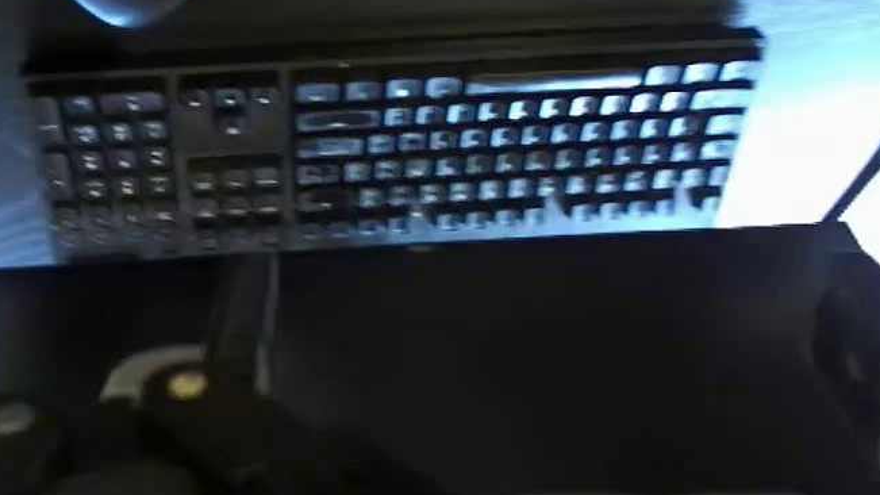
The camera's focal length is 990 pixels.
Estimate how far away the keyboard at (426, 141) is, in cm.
59.7
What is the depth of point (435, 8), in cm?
57.4
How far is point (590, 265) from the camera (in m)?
0.582
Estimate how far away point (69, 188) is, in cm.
57.0
